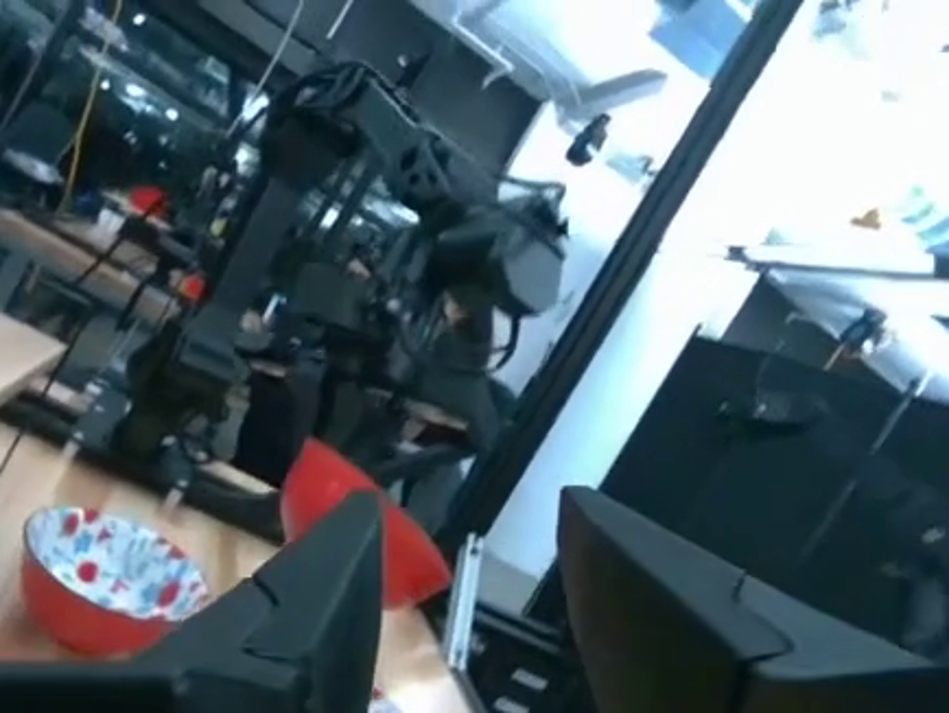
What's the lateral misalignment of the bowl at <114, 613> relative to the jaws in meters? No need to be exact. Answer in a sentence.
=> The arm's lateral step to align the jaws with the bowl at <114, 613> is 0.18 meters to the left.
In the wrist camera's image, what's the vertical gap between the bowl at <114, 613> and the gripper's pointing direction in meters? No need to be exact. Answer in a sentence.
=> In the tool frame, the up-or-down offset from the tool line to the bowl at <114, 613> is 0.19 meters down.
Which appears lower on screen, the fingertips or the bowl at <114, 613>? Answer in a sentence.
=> In the 2D image, the bowl at <114, 613> appears lower than the fingertips.
